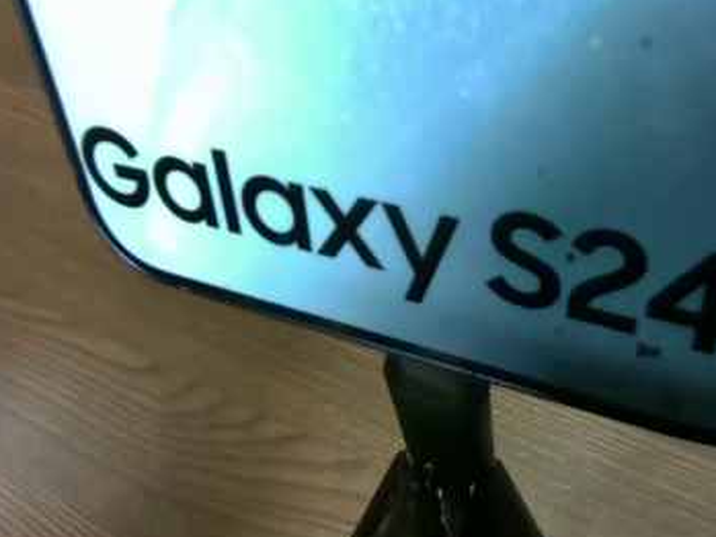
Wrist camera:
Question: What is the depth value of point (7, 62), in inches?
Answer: 25.5 inches

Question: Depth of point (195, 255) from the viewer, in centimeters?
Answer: 7.2 centimeters

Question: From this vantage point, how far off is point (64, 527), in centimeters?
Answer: 52.9 centimeters

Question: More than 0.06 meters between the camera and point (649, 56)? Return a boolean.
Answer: false

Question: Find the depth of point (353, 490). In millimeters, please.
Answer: 429 millimeters

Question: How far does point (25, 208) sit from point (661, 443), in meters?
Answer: 0.530 meters

